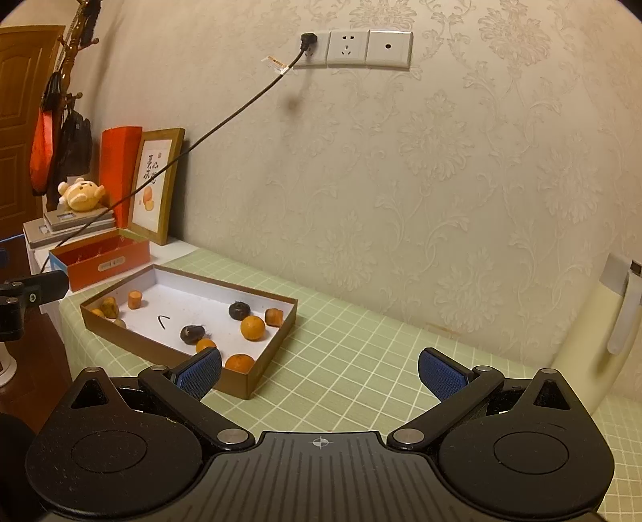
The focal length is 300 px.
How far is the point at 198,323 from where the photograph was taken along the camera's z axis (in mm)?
483

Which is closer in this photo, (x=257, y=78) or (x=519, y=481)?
(x=519, y=481)

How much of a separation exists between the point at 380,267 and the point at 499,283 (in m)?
0.24

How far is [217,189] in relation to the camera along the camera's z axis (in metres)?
0.76

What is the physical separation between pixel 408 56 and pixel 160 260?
0.74m

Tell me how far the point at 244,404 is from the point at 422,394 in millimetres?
251

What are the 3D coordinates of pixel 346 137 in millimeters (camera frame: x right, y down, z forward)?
(52, -282, 558)

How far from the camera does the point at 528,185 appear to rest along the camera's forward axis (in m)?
0.42

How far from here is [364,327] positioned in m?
0.55

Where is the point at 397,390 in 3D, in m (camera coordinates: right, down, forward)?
(0.110, 0.164, 0.406)

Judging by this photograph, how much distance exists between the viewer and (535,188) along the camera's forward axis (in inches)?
16.32

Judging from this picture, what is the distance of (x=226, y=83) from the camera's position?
25.57 inches

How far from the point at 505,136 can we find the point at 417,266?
1.003 feet

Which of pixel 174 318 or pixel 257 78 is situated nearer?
pixel 174 318

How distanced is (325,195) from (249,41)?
47.6 cm

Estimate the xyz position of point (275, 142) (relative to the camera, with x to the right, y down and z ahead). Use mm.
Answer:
(-106, -312, 638)

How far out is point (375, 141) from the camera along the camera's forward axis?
534 millimetres

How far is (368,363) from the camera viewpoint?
1.501 ft

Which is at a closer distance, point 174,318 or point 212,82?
point 174,318

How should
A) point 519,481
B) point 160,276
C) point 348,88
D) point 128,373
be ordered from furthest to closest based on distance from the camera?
1. point 160,276
2. point 348,88
3. point 128,373
4. point 519,481

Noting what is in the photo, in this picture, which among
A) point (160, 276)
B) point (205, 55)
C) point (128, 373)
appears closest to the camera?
point (128, 373)

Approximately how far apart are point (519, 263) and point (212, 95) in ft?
2.77

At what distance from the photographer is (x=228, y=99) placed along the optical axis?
0.66 meters
